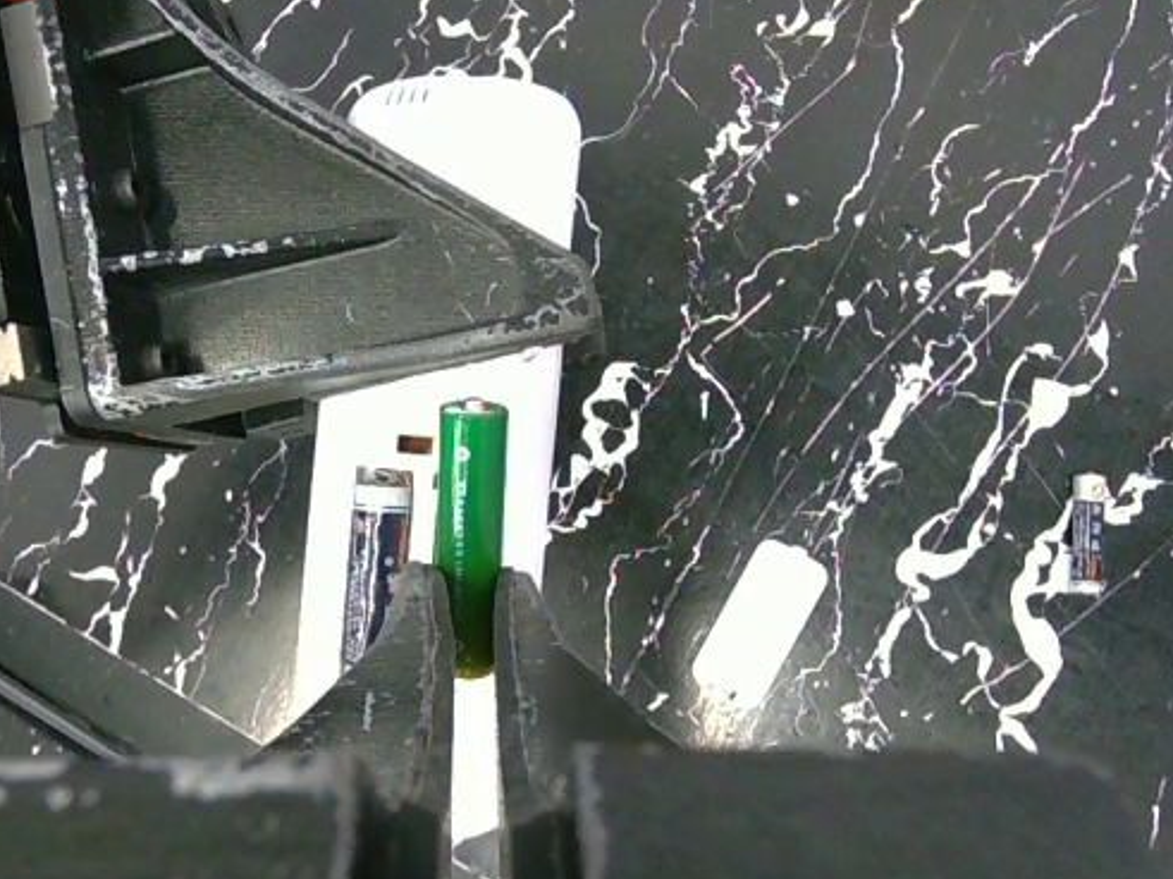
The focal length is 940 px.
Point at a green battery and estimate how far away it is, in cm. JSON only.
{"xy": [471, 474], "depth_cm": 14.0}
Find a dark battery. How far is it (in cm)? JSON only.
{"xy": [381, 498], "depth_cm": 16.7}
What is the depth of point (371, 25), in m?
0.411
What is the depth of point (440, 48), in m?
0.403
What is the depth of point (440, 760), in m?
0.102
